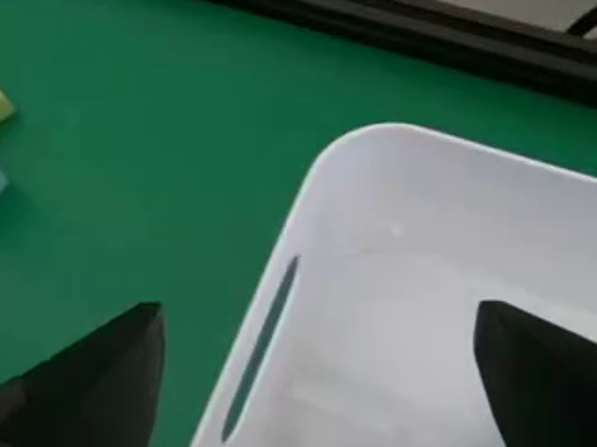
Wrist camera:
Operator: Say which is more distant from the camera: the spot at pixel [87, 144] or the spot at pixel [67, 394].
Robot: The spot at pixel [87, 144].
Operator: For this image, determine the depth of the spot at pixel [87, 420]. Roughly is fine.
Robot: 3 inches.
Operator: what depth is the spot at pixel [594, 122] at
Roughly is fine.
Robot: 10 inches.
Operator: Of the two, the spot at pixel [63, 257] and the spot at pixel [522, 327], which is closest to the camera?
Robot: The spot at pixel [522, 327].
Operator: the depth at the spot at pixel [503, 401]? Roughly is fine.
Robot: 4 inches.
